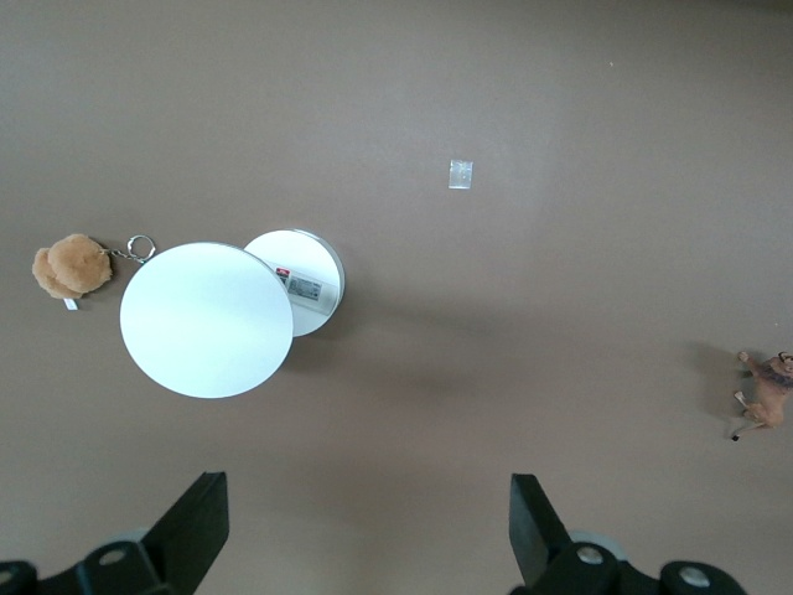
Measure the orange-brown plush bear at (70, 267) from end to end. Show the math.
True size: about 7.6 cm
Opposite edges: (40, 283), (106, 250)
Apparent size = sqrt((106 - 40)^2 + (283 - 250)^2) = 74 px
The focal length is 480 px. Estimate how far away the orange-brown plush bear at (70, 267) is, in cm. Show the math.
Distance = focal length * true size / apparent size = 480 * 7.6 / 74 = 49.3 cm
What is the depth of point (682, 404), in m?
0.581
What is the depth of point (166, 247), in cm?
54.7
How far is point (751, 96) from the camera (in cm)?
51.1
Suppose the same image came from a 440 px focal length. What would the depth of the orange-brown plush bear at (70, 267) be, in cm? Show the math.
Distance = focal length * true size / apparent size = 440 * 7.6 / 74 = 45.2 cm
